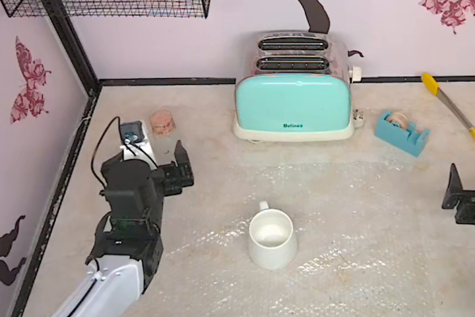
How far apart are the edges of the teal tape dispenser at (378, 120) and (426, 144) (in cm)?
11.8
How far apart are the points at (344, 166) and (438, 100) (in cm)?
31.1
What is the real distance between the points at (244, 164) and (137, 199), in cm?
43.4
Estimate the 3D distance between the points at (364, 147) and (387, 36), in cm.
30.2
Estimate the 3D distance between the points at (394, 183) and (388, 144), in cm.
10.1
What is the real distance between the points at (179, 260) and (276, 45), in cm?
49.7
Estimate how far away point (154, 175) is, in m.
0.66
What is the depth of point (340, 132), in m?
1.08
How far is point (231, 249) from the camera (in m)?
0.94
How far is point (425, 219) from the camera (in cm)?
98.9
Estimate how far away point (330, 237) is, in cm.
95.3
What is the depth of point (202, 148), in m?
1.11
